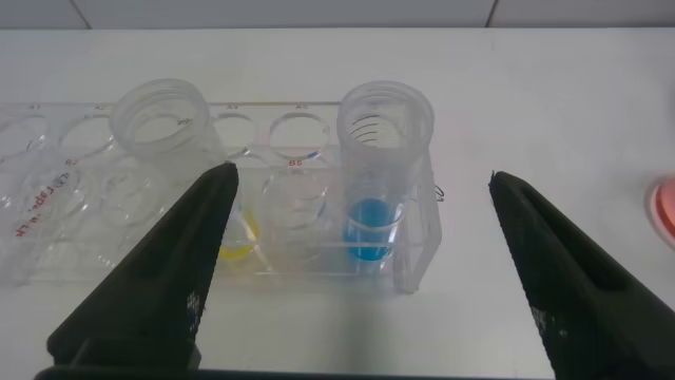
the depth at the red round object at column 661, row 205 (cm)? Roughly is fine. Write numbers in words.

Twenty-two centimetres.

